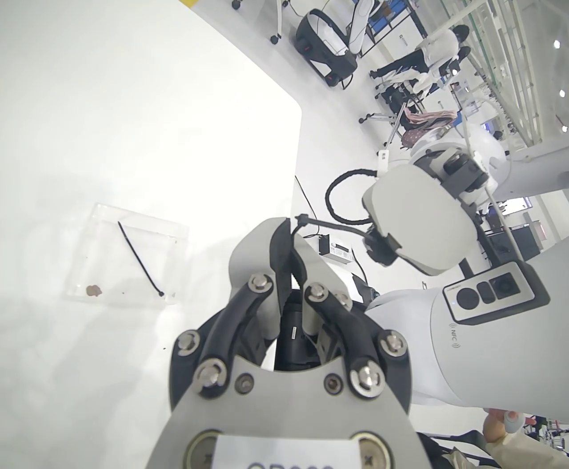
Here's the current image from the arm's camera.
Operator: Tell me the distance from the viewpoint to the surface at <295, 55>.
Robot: around 209.4 centimetres
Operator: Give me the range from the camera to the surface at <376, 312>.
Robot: around 49.4 centimetres
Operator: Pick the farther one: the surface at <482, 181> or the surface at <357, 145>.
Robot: the surface at <357, 145>
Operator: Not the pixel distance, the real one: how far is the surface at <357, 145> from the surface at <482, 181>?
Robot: around 260.0 centimetres
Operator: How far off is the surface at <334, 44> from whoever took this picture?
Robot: around 200.0 centimetres
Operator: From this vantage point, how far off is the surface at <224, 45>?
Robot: around 45.9 centimetres
